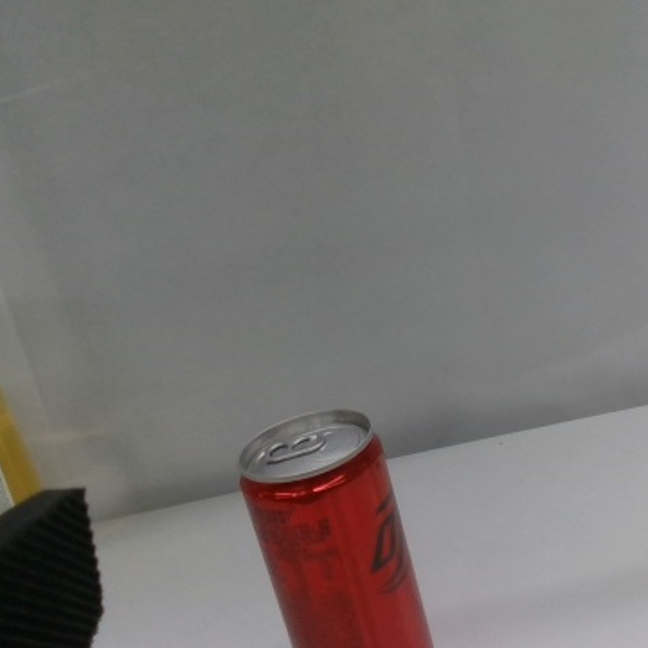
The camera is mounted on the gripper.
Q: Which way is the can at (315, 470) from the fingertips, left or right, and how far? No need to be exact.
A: Left by 4 cm
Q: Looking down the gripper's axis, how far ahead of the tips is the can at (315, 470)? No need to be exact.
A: ~16 cm
